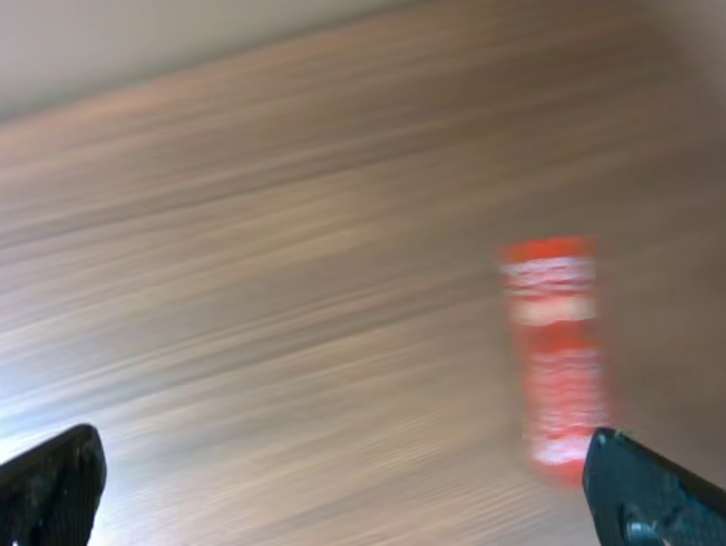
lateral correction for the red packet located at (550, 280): right
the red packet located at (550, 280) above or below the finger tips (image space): above
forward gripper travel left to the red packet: 22.3cm
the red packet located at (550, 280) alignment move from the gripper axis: 13.3cm to the right; 7.3cm down
